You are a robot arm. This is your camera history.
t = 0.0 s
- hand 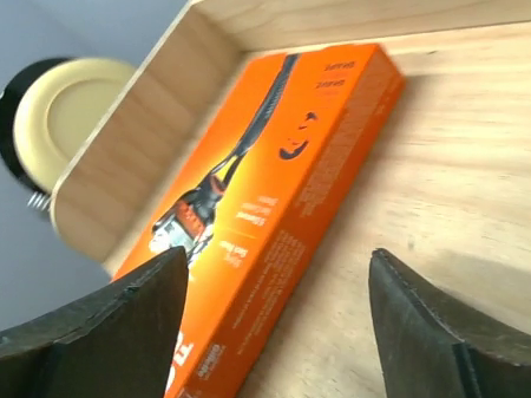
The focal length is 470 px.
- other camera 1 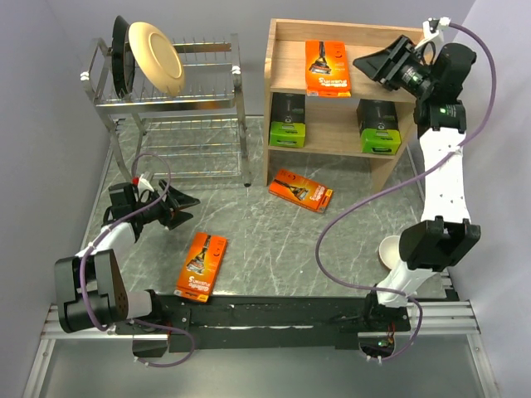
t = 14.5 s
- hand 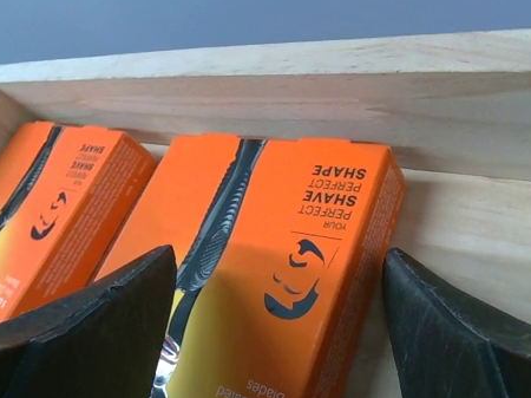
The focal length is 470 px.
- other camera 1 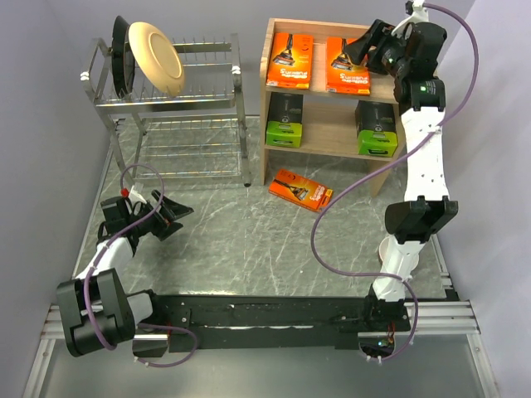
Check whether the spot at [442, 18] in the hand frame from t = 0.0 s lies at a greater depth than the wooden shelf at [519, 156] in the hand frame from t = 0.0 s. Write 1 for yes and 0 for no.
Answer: 1
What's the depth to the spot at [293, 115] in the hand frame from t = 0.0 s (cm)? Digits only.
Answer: 21
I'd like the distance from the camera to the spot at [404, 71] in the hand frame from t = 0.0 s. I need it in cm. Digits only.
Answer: 21
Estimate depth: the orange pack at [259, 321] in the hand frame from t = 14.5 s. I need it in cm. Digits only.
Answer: 14
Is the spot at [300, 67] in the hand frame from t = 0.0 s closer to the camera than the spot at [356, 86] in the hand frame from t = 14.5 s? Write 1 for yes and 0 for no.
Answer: 0
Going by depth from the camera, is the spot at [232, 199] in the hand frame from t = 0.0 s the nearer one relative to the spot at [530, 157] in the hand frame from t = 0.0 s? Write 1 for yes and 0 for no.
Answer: 0
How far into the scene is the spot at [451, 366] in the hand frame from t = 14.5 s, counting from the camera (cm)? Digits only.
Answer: 8
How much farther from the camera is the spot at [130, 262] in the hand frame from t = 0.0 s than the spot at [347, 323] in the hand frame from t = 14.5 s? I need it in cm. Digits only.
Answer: 11
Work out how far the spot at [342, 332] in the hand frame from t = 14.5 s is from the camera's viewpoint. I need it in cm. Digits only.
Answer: 14
